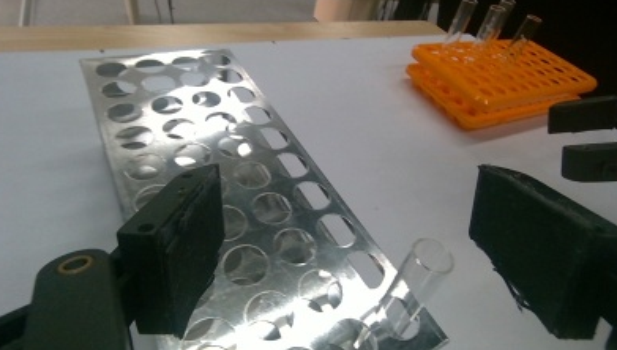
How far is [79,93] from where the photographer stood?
0.306 m

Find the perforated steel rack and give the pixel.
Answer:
[224, 158]

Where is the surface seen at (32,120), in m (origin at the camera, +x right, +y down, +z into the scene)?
(-0.220, -0.044, 0.272)

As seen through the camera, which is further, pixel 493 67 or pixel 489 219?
pixel 493 67

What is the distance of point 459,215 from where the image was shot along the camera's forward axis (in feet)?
0.954

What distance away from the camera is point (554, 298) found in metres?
0.072

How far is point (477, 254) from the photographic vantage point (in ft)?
0.865

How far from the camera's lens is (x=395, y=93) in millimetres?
416

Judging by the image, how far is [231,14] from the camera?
6.793ft

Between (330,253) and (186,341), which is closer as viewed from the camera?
(186,341)

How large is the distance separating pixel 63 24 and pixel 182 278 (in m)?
2.098

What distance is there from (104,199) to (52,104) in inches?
4.81

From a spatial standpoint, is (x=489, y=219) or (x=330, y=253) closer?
(x=489, y=219)

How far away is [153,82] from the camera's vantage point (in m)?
0.217

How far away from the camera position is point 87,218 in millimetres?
222

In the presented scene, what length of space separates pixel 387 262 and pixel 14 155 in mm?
269

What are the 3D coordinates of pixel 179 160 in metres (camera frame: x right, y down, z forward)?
(-0.066, -0.008, 0.175)

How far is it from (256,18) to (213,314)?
7.359 feet

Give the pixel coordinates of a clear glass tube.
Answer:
(403, 294)
